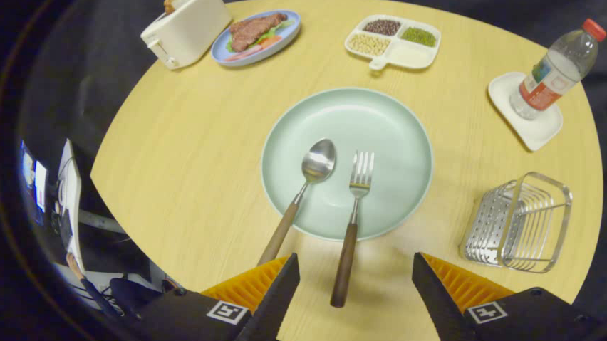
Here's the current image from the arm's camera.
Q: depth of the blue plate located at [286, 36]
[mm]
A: 345 millimetres.
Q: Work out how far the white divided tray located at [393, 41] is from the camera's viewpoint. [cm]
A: 31.1 centimetres.
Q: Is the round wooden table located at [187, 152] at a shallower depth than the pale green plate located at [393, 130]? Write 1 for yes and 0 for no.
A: 0
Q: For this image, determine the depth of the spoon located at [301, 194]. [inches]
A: 9.7 inches.
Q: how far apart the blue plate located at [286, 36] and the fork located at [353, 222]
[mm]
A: 364 millimetres.
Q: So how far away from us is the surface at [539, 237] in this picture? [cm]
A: 16.3 centimetres.
